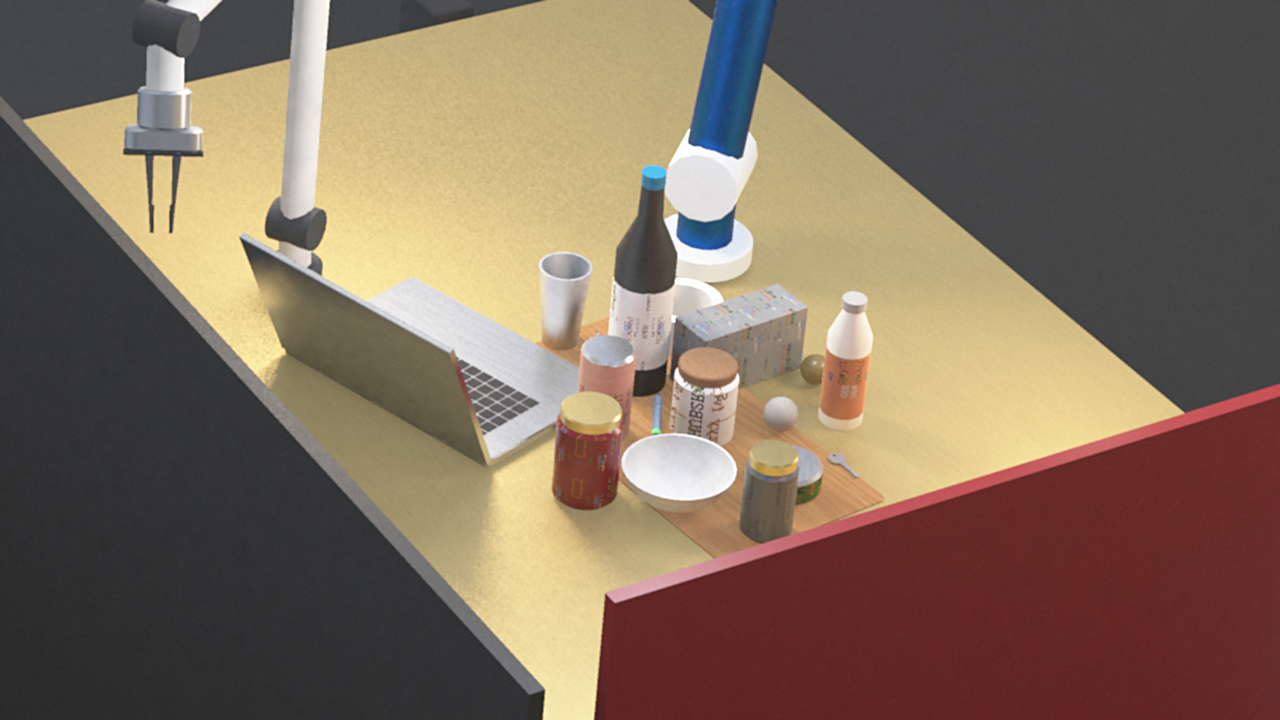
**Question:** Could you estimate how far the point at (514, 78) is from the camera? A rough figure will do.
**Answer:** About 5.8 meters.

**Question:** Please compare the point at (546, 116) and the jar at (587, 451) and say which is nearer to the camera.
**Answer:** The jar at (587, 451) is nearer the lens.

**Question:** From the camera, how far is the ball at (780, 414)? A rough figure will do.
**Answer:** 5.1 meters.

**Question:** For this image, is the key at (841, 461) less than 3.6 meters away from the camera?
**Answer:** No.

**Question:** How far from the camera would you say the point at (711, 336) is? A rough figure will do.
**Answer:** I'd say 5.2 meters.

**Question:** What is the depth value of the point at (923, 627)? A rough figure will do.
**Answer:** It's about 4.7 meters away.

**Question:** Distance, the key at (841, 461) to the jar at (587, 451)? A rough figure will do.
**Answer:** About 0.4 meters apart.

